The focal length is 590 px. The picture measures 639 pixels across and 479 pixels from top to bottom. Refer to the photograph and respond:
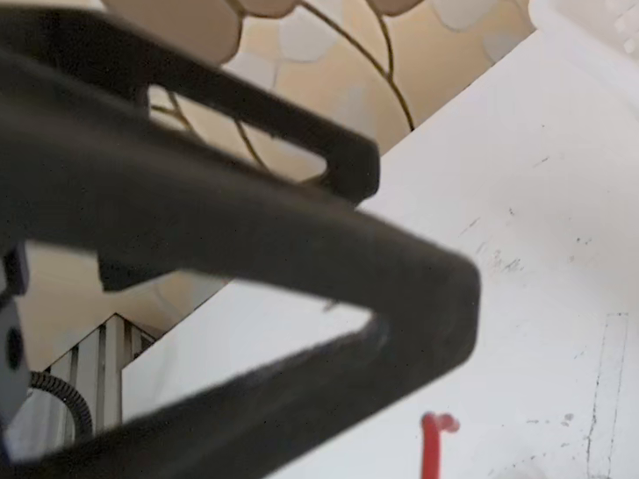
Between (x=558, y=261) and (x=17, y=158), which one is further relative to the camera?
(x=558, y=261)

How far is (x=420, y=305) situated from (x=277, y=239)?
0.073 feet

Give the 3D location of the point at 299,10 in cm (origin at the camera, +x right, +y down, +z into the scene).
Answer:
(-1.0, -18.2, 53.8)

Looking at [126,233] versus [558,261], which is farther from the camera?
[558,261]

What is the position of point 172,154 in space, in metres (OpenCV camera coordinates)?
(-0.014, -0.008, 0.070)

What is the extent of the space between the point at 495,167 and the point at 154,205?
38.6cm

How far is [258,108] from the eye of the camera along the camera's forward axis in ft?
0.554

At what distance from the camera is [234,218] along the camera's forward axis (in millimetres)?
72

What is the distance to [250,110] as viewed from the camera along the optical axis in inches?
6.65

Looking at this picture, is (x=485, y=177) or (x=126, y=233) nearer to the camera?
(x=126, y=233)

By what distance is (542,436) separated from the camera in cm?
27.1

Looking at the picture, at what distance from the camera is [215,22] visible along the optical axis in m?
0.532

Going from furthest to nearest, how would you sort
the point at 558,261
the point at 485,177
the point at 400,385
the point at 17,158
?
1. the point at 485,177
2. the point at 558,261
3. the point at 400,385
4. the point at 17,158

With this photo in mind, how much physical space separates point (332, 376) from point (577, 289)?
26.7 cm

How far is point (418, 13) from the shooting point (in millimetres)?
558

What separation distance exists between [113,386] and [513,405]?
369 millimetres

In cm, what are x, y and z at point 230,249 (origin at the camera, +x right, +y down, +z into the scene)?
(-0.9, 0.1, 7.2)

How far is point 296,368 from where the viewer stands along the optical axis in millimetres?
85

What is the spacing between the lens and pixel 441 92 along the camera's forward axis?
597 millimetres

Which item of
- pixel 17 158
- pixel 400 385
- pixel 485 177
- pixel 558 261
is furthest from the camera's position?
pixel 485 177

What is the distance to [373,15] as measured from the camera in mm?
552

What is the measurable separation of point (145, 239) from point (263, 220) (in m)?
0.012

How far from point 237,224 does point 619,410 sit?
24.6cm
